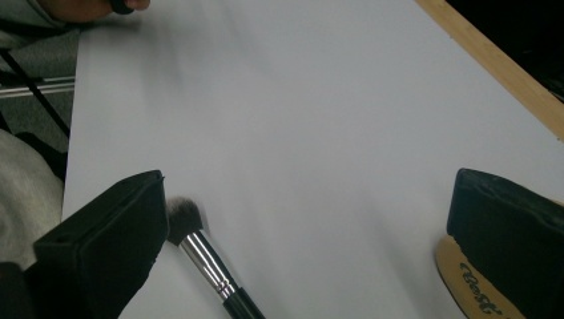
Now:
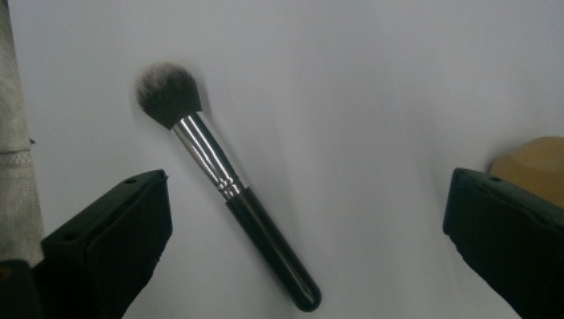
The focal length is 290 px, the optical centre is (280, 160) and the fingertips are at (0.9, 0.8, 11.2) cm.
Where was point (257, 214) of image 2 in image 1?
[249, 308]
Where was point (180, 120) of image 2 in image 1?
[186, 236]
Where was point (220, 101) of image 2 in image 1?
[216, 224]
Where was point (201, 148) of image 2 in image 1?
[203, 257]
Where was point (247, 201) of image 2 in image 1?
[240, 298]
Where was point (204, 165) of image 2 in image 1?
[205, 271]
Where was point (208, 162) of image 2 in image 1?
[208, 269]
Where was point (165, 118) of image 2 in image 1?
[176, 236]
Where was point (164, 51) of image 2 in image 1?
[178, 189]
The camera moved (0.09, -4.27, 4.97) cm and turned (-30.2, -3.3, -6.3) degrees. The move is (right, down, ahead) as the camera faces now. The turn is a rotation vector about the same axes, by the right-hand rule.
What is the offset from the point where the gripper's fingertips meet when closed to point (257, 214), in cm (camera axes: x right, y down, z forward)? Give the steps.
Match in image 1: (249, 308)
Lens distortion: small
Without the rotation = (249, 308) rotated by (30.2, 3.3, 6.3) degrees = (262, 141)
Disparity in y = 141 - 214 = -73 px
Pixels from centre = 141 - 160 = -19 px
Depth = (focal length * move down - pixels from centre * move ahead) / disparity = (290 * (-4.27) - (-19) * 4.97) / (-73) = (-1238.3 - (-94.43)) / (-73) = -1143.87 / (-73) = 15.7 cm
Right of the camera = (x - centre x) * depth / focal length = (257 - 280) * 15.7 / 290 = -1.2 cm
Down from the camera = (y - centre y) * depth / focal length = (214 - 160) * 15.7 / 290 = 2.9 cm
Offset = (right, down, depth) - fingertips = (-1.2, 2.9, 15.7) - (0.9, 0.8, 11.2) = (-2.1, 2.1, 4.5) cm
Would closing now pinch that exact spot? no
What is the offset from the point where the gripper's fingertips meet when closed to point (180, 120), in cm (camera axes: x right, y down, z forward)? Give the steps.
Match in image 1: (186, 236)
Lens distortion: small
Without the rotation = (186, 236) rotated by (30.2, 3.3, 6.3) degrees = (204, 70)
Disparity in y = 70 - 120 = -50 px
Pixels from centre = 70 - 160 = -90 px
Depth = (focal length * move down - pixels from centre * move ahead) / disparity = (290 * (-4.27) - (-90) * 4.97) / (-50) = (-1238.3 - (-447.3)) / (-50) = -791 / (-50) = 15.8 cm
Right of the camera = (x - centre x) * depth / focal length = (180 - 280) * 15.8 / 290 = -5.4 cm
Down from the camera = (y - centre y) * depth / focal length = (120 - 160) * 15.8 / 290 = -2.2 cm
Offset = (right, down, depth) - fingertips = (-5.4, -2.2, 15.8) - (0.9, 0.8, 11.2) = (-6.3, -3.0, 4.6) cm
Would closing now pinch that exact spot? no
